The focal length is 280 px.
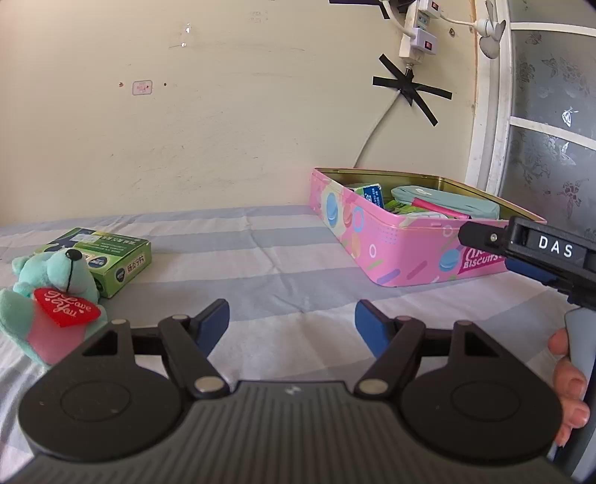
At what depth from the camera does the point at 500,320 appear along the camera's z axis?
202 mm

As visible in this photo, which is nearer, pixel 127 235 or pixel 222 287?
pixel 222 287

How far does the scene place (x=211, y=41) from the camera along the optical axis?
0.358 meters

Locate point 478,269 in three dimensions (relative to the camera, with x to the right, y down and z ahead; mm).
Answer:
(219, 35, 269)

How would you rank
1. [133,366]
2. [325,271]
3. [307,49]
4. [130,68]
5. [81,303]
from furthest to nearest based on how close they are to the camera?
[307,49] → [130,68] → [325,271] → [81,303] → [133,366]

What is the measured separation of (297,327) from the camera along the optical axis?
0.666ft

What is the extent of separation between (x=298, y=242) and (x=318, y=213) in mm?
128

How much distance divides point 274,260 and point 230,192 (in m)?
0.228

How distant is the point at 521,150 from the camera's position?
49.0 centimetres

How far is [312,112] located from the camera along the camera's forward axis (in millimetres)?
461

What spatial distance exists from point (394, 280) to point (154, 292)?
0.225 m

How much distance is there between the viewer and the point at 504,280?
0.266 meters

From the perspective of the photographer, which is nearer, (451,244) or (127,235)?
(451,244)

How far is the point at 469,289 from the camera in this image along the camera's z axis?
9.91 inches

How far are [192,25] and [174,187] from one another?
0.940 feet

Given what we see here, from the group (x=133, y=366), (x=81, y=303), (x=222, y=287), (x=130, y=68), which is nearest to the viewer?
(x=133, y=366)

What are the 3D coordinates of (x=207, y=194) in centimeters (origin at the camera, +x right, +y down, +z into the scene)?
(-14.6, -7.8, 46.8)

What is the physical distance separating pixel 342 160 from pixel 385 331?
1.513 feet

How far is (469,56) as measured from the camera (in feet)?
1.610

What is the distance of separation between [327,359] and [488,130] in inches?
28.03

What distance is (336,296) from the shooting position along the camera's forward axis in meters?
0.241

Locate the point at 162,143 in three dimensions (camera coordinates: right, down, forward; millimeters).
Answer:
(-212, -160, 407)

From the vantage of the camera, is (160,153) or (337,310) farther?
(160,153)
